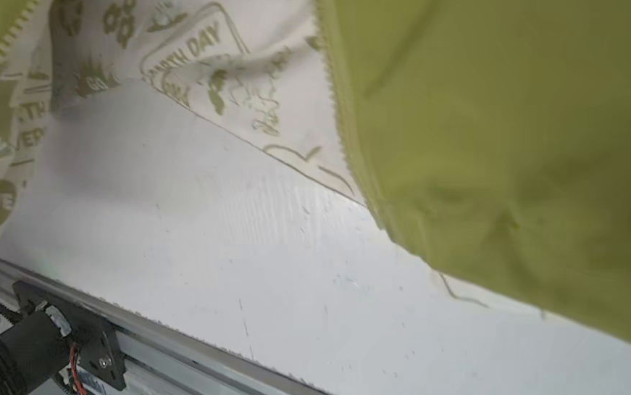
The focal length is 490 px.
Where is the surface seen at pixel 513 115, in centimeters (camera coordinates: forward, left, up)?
(15.6, -5.5, 2.3)

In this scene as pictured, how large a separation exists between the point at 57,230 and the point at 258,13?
1.018 ft

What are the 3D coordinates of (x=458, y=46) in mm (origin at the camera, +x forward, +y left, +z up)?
(153, -40, 42)

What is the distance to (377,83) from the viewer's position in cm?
16.5

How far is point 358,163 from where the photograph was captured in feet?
0.594

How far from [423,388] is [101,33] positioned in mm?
223

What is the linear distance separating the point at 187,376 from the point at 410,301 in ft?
0.694

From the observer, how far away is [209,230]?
295 millimetres

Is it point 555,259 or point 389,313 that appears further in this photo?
point 389,313

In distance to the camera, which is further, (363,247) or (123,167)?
(123,167)

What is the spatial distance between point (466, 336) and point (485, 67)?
115 mm

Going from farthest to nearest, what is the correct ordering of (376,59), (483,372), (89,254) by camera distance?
(89,254) → (483,372) → (376,59)

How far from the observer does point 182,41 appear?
203 millimetres

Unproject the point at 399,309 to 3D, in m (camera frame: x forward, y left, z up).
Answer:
(0.239, -0.035, -0.047)

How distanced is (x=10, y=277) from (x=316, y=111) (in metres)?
0.447

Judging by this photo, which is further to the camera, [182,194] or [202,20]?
[182,194]

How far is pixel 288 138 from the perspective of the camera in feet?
0.675

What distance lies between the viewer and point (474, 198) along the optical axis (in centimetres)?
17.4

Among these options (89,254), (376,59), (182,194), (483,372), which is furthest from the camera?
(89,254)

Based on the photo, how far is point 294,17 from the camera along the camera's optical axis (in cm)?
17.8

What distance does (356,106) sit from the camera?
0.556 ft

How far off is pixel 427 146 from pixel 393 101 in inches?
0.68

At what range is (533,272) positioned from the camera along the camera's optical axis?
0.180 m
